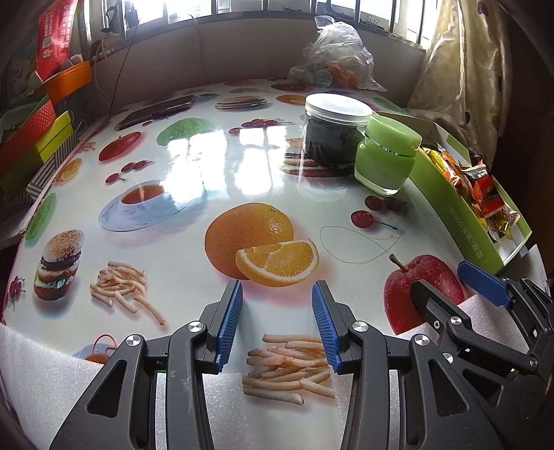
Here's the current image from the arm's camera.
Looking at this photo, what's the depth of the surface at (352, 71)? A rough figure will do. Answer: I'd say 38 cm.
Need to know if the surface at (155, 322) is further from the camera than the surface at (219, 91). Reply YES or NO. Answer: NO
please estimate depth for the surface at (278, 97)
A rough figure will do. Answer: 35 cm, roughly.
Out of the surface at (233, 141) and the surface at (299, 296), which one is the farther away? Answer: The surface at (233, 141) is further away.
